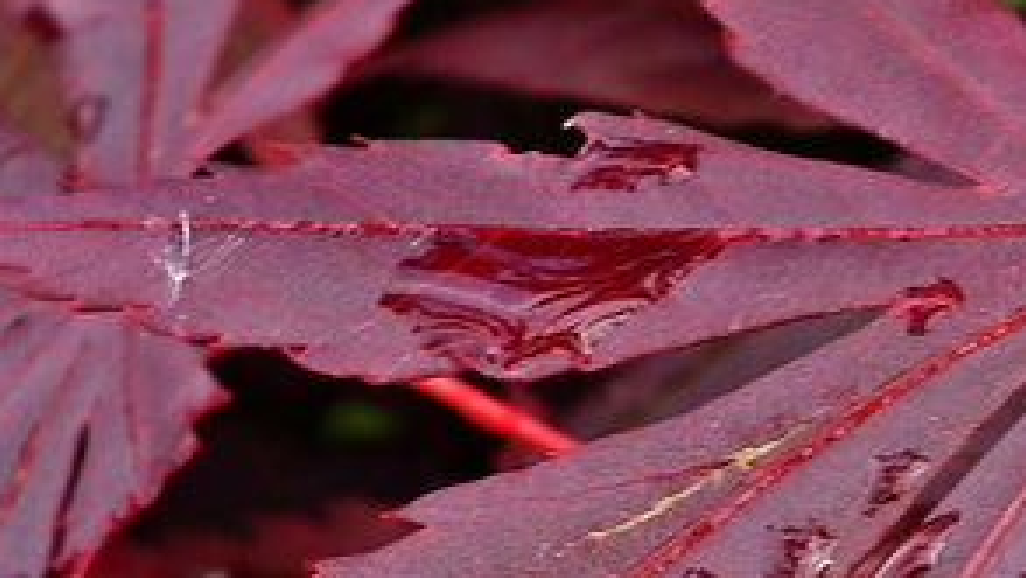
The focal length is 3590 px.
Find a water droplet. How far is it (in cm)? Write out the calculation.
Pixel: (534, 292)
Opposite edges: (383, 306), (719, 250)
Apparent span = √((719 − 383)² + (306 − 250)²) = 341 px
Physical span ≈ 1.4 cm
Distance = focal length × physical span ÷ apparent span = 3590 × 1.4 ÷ 341 = 14.7 cm
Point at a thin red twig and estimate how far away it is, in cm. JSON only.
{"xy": [495, 415], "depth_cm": 16.8}
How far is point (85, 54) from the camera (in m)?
0.180
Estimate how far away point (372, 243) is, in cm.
14.3
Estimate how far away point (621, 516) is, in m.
0.141
